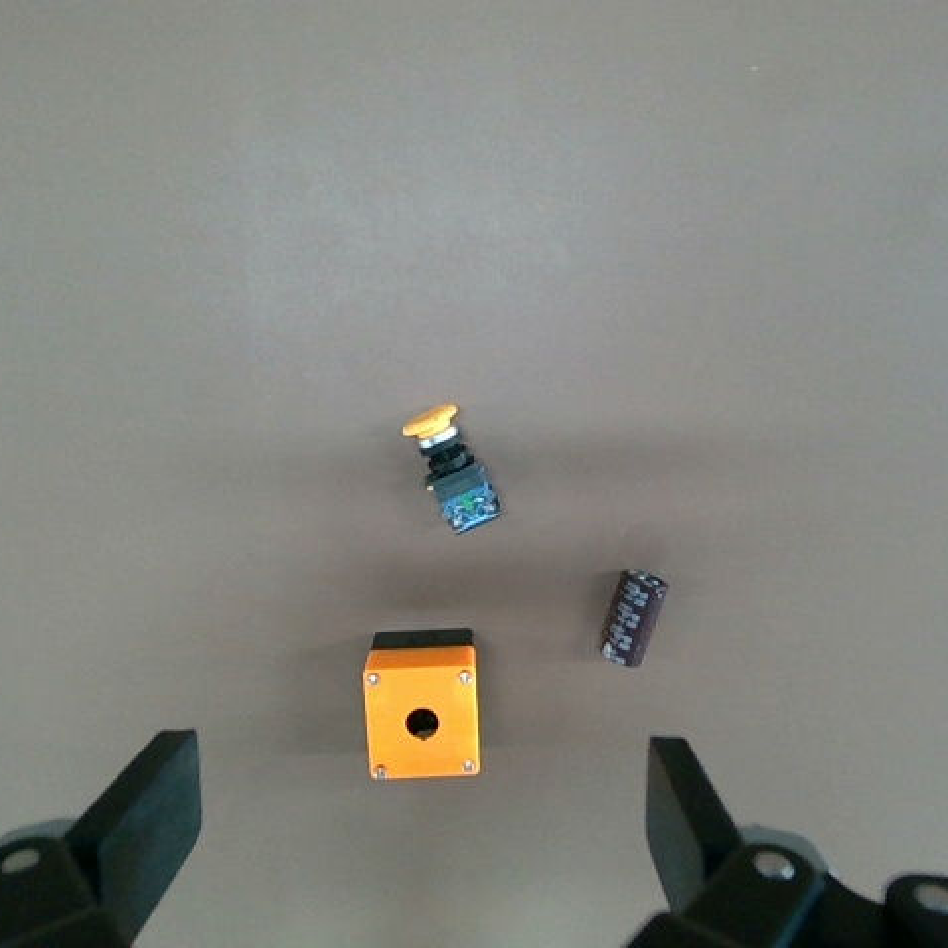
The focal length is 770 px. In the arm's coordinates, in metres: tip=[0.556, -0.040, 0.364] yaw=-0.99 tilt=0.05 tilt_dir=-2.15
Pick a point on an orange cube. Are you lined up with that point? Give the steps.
Orange cube: at (417, 706)
Going straight down, the gripper lands at: (448, 484)
Offset right in the picture ≈ -0.022 m
Offset up in the picture ≈ -0.140 m
Picture right, in the arm's axes = (cos(yaw), sin(yaw)) = (cos(-0.99), sin(-0.99)) = (0.549, -0.836)
Picture up, in the arm's axes = (-sin(yaw), cos(yaw)) = (0.836, 0.549)
Move = offset right · picture right + offset up · picture up = -0.022 · (0.549, -0.836) + (-0.140) · (0.836, 0.549) = (-0.129, -0.058) m
New position = tip + move = (0.556, -0.040) + (-0.129, -0.058) = (0.427, -0.098) m
Distance to move = √((-0.129)² + (-0.058)²) = 0.141 m
Lined up (within 0.02 m)? 0.141 ≥ 0.02, so no
